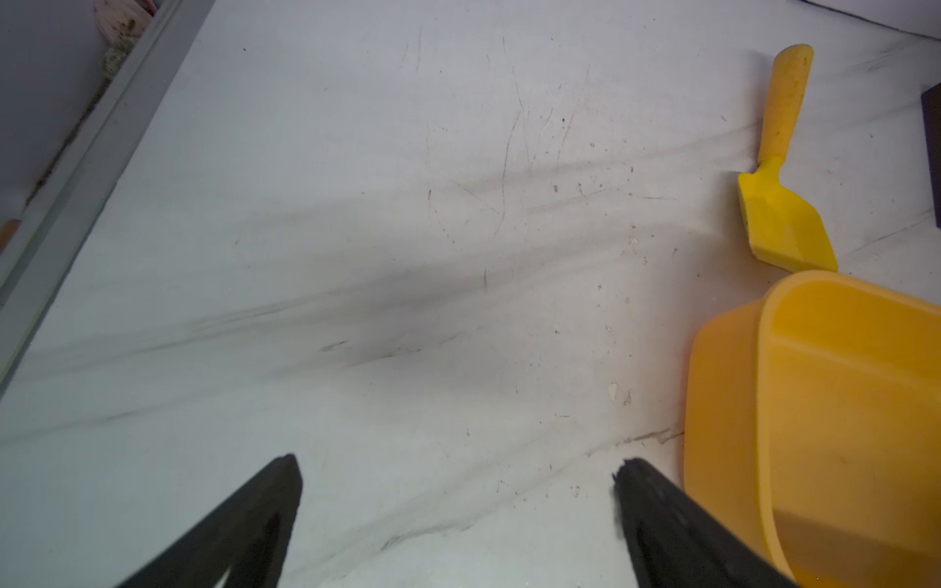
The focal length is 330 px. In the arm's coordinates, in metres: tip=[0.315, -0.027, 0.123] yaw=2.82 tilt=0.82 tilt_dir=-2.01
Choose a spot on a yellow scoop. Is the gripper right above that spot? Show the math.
Yellow scoop: at (789, 241)
Spot straight below the gripper: (441, 446)
Offset right in the picture ≈ 0.261 m
Offset up in the picture ≈ 0.130 m
Picture right, in the arm's axes = (cos(yaw), sin(yaw)) = (cos(2.82), sin(2.82)) = (-0.949, 0.316)
Picture up, in the arm's axes = (-sin(yaw), cos(yaw)) = (-0.316, -0.949)
Move = offset right × picture right + offset up × picture up = 0.261 × (-0.949, 0.316) + 0.130 × (-0.316, -0.949) = (-0.289, -0.041) m
Target = tip + move = (0.315, -0.027) + (-0.289, -0.041) = (0.026, -0.068) m
Length of the move = √((-0.289)² + (-0.041)²) = 0.292 m
Lined up (within 0.02 m)? 0.292 ≥ 0.02, so no
